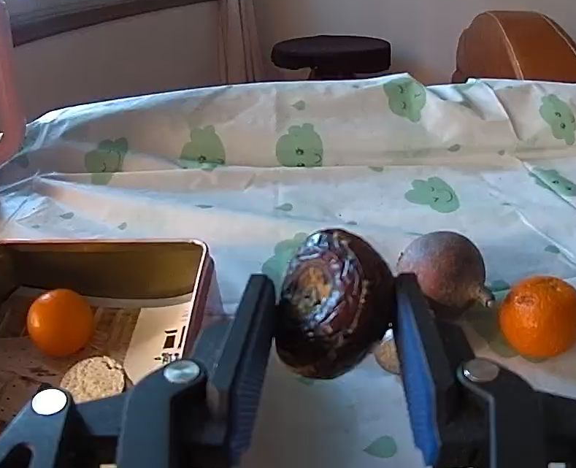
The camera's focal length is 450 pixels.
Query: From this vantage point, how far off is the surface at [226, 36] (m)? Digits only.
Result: 2.21
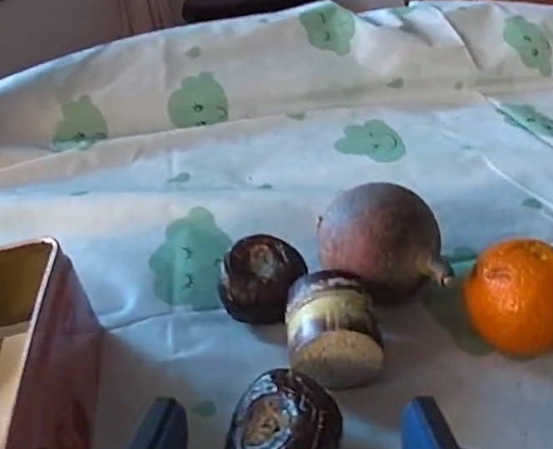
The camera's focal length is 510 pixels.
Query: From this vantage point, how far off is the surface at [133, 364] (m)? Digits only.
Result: 0.19
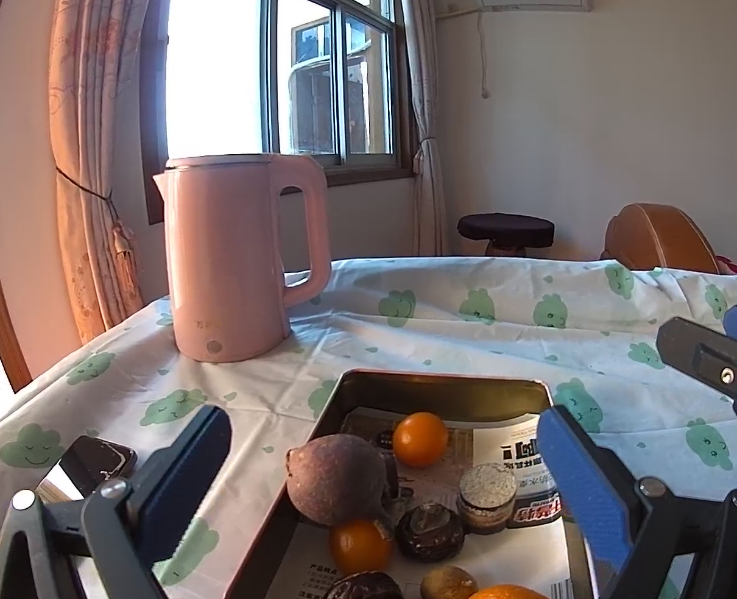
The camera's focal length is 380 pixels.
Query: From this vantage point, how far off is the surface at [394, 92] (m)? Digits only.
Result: 2.12
